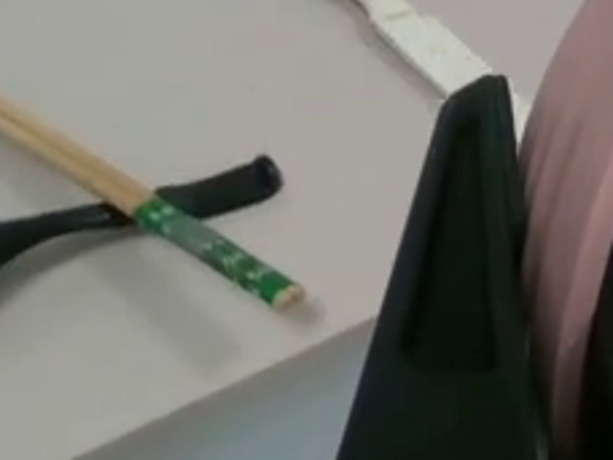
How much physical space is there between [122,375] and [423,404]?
10.26 inches

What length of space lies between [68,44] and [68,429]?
0.207 m

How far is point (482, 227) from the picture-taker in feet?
0.292

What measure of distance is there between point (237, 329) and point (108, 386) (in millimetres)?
46

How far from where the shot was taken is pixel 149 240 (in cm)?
35.9

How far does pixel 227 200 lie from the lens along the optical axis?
363 mm

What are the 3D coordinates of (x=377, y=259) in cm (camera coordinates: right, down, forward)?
(2.8, 1.1, 34.4)

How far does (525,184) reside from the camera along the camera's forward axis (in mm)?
94

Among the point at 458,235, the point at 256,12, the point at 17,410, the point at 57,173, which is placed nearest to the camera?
the point at 458,235

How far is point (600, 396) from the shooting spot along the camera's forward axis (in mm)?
74

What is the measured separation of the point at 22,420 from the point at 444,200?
254 millimetres

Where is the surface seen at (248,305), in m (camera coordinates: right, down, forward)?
(-0.020, 0.027, 0.336)

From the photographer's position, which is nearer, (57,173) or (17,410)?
(17,410)

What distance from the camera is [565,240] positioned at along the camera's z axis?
79mm

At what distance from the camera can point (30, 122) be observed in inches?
15.43

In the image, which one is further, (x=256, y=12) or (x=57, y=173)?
(x=256, y=12)

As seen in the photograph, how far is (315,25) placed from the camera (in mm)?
441

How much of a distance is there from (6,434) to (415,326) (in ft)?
0.853

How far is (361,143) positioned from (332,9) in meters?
0.099

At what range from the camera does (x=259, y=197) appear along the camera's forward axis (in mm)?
366

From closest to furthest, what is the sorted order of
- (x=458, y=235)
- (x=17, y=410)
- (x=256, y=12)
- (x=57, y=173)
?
(x=458, y=235) < (x=17, y=410) < (x=57, y=173) < (x=256, y=12)

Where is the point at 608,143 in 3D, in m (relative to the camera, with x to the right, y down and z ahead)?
(0.027, -0.008, 0.075)
